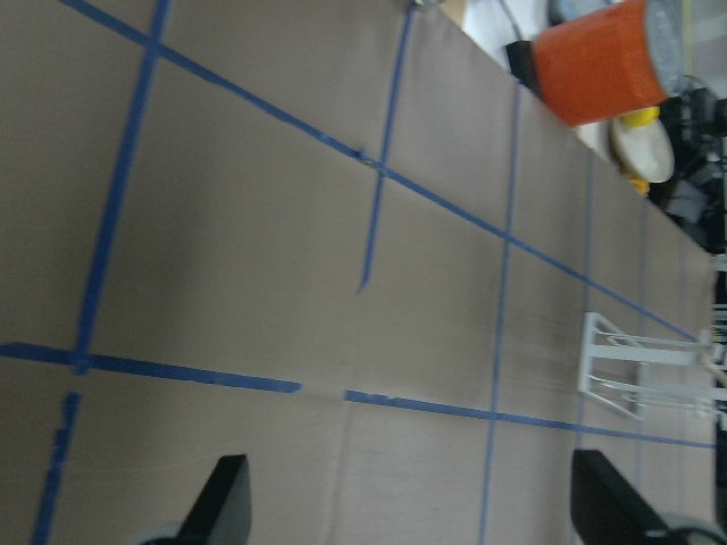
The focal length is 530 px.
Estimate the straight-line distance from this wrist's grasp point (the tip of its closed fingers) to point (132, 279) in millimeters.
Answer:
290

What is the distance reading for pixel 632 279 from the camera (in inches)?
39.51

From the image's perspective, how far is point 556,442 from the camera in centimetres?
78.2

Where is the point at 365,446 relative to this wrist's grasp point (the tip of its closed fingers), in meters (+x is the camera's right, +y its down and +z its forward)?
(-0.014, 0.115, 0.365)

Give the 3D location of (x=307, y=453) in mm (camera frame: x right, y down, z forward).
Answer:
(-54, 163, 478)

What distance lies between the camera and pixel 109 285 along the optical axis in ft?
1.21

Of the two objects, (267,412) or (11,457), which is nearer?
(11,457)

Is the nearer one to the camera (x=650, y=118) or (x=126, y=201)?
(x=126, y=201)

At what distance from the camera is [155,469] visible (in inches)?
15.18

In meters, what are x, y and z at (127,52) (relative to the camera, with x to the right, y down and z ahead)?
(-0.174, -0.162, 0.384)

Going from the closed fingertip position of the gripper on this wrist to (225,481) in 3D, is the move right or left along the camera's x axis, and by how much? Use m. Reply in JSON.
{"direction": "left", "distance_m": 0.047}

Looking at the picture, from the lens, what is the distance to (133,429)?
0.38 meters

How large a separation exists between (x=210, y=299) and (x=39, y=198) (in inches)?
5.41

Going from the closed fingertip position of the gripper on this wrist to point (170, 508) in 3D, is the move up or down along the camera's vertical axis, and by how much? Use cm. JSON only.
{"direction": "down", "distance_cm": 11.7}

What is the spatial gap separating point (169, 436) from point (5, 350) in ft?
0.42

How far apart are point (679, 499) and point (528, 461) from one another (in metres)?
0.62

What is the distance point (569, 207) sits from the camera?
2.770ft

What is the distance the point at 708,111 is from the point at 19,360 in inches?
57.66

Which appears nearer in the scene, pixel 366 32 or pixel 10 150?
pixel 10 150

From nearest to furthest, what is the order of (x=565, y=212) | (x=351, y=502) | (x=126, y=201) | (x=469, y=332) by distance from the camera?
(x=126, y=201)
(x=351, y=502)
(x=469, y=332)
(x=565, y=212)

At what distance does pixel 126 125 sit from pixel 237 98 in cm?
9.9

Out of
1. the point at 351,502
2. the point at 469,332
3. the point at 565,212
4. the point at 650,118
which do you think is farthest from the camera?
the point at 650,118

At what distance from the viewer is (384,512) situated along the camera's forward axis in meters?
0.54

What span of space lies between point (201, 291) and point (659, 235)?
3.383ft

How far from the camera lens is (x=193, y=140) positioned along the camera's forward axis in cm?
41.6

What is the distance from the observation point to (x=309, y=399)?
0.48m

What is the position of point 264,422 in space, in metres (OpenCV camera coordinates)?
(-0.087, 0.127, 0.449)
